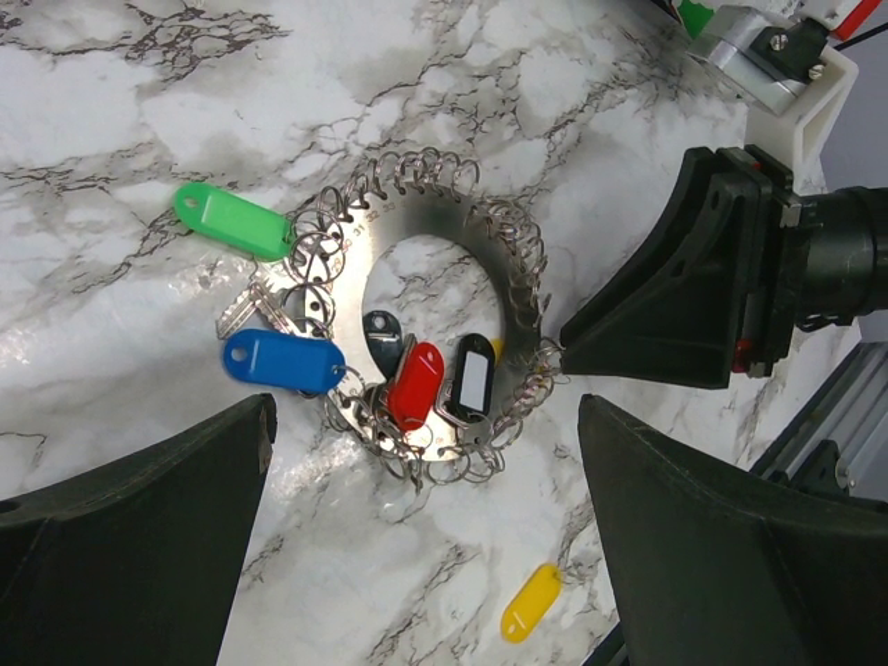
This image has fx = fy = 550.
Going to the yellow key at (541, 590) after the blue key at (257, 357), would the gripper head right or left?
Right.
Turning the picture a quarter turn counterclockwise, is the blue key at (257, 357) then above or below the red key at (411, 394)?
Below.
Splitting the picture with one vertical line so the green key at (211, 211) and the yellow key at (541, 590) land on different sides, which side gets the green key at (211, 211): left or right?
Left.
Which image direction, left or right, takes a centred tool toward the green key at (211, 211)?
Left.
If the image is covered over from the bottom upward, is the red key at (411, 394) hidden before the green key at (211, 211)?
Yes.
